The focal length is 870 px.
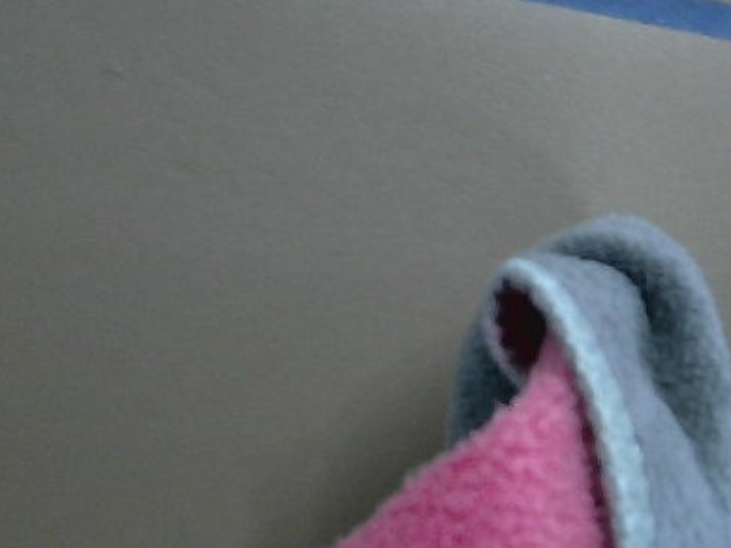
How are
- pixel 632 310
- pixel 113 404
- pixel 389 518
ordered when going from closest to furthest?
pixel 389 518
pixel 632 310
pixel 113 404

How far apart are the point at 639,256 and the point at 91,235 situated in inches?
5.18

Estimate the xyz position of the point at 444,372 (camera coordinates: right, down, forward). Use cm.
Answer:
(2.0, 2.5, 22.2)

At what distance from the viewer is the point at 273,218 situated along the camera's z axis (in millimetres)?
221

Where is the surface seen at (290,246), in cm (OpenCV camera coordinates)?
(-1.9, -0.7, 22.1)

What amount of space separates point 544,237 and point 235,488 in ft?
0.330

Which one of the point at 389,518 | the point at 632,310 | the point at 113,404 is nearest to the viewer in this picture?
the point at 389,518

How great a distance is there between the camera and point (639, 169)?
223 mm

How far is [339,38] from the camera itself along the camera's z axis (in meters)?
0.221

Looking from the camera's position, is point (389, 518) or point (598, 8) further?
point (598, 8)

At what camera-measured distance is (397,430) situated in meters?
0.222

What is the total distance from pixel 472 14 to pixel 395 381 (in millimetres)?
97

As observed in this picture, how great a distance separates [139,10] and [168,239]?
0.057 m

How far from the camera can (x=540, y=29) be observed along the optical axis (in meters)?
0.222

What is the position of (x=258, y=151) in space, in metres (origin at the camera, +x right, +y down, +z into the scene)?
(-0.026, -0.031, 0.221)

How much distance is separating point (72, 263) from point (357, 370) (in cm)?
7.4

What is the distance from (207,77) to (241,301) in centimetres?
5.6

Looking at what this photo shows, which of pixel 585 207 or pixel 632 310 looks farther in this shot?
pixel 585 207

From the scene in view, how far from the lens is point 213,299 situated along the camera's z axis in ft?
0.725

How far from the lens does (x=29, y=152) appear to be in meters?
0.220

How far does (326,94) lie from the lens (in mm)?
221

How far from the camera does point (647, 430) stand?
134mm
